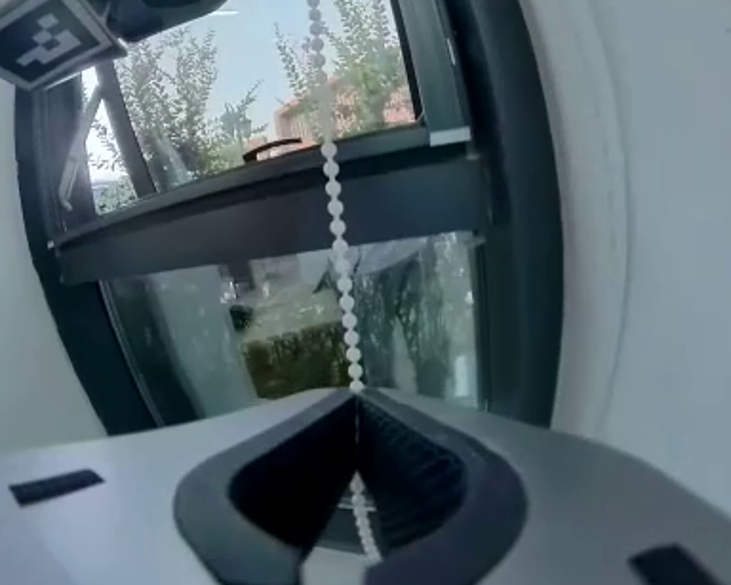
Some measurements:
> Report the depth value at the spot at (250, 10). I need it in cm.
32.8
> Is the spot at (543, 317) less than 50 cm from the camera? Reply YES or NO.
YES
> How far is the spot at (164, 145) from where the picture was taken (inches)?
19.3
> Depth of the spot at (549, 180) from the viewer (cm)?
16.0
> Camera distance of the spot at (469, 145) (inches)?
8.1
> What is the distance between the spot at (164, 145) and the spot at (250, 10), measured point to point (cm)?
33.5
